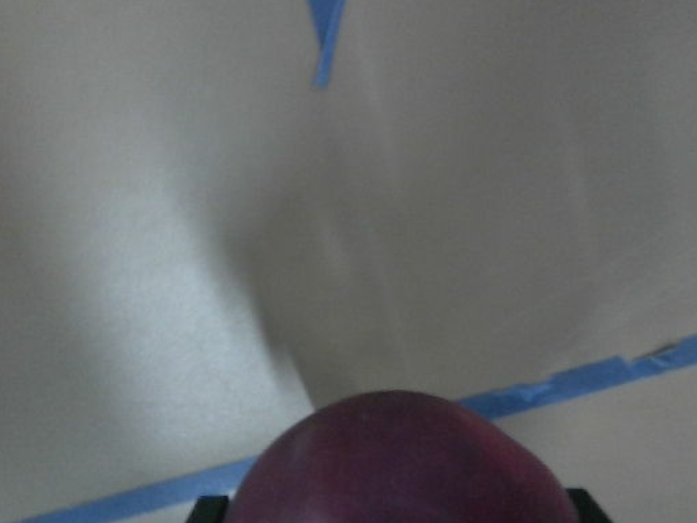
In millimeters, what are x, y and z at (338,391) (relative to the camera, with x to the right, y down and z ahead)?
(-3, 37, 177)

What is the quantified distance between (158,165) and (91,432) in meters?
0.08

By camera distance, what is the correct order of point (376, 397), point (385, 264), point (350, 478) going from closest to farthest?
point (350, 478) < point (376, 397) < point (385, 264)

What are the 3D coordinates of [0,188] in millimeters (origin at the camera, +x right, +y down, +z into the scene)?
(-86, -18, 155)

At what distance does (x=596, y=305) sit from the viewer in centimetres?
17.1

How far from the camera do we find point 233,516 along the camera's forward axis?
0.435 feet

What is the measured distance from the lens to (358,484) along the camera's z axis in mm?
122

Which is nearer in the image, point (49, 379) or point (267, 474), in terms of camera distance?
point (267, 474)

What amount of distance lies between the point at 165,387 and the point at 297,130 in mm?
81

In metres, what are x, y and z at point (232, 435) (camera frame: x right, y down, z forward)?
(-0.034, 0.050, 0.181)

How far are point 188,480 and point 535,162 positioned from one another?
133 mm

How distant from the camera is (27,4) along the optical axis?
5.58 inches

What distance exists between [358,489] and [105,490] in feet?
0.34

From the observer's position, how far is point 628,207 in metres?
0.16

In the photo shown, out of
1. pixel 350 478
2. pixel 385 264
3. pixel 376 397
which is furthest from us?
pixel 385 264

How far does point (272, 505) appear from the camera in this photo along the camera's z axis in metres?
0.12

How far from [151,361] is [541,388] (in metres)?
0.11

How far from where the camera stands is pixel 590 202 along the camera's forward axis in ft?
0.53

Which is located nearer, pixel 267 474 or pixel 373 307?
pixel 267 474

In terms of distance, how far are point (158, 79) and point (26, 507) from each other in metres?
0.13

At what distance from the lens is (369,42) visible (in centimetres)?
14.6

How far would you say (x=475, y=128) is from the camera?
15.4cm

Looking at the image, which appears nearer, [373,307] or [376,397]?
[376,397]
